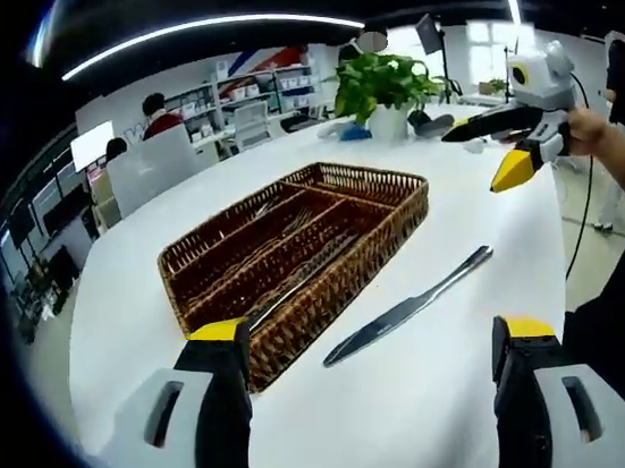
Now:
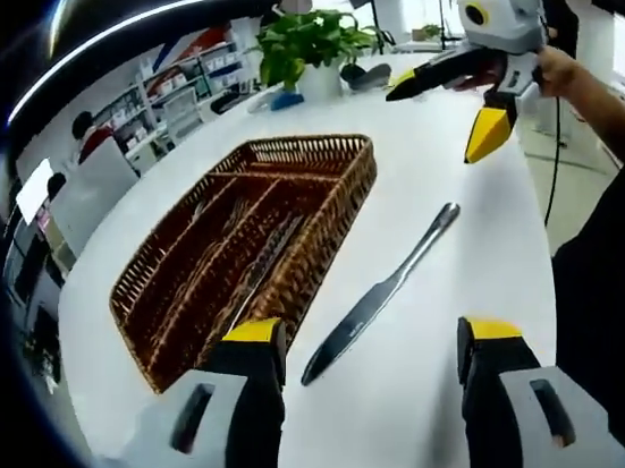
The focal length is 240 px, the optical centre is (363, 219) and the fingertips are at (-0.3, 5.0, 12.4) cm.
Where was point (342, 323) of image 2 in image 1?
[373, 323]
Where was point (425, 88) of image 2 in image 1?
[475, 136]
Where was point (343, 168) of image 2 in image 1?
[399, 201]
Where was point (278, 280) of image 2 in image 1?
[326, 278]
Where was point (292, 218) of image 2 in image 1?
[347, 235]
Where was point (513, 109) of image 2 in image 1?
[537, 154]
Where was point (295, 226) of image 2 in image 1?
[349, 241]
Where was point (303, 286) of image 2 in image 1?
[349, 285]
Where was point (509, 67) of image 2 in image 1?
[541, 121]
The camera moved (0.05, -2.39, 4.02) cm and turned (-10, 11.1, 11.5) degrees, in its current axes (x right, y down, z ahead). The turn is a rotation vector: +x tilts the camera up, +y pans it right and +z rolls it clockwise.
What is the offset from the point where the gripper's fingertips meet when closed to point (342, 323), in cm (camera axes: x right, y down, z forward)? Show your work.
Match in image 1: (373, 323)
Lens distortion: small
With the camera's turn undone = (373, 323) rotated by (10, -11.1, -11.5) degrees = (343, 277)
Shift in y = 277 − 323 = -46 px
Pixels from centre = 277 − 219 = 58 px
Depth = (focal length × move down − pixels from centre × move ahead) ÷ shift = (240 × (-2.39) − 58 × 4.02) ÷ (-46) = (-573.6 − 233.16) ÷ (-46) = -806.76 ÷ (-46) = 17.5 cm
Right of the camera ≈ -1.6 cm
Down from the camera ≈ 8.1 cm
Offset = (right, down, depth) − fingertips = (-1.6, 8.1, 17.5) − (-0.3, 5.0, 12.4) = (-1.3, 3.1, 5.1) cm
If I closed now, would that point be between the fingertips? no
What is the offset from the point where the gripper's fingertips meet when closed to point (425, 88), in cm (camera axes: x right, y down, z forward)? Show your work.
Match in image 1: (475, 136)
Lens distortion: too large to triangulate
Depth by eye ≈ 24.0 cm
Right of the camera ≈ 7.2 cm
Down from the camera ≈ -15.1 cm
Offset = (right, down, depth) − fingertips = (7.2, -15.1, 24.0) − (-0.3, 5.0, 12.4) = (7.5, -20.1, 11.6) cm
If I closed now, would that point be between the fingertips? no
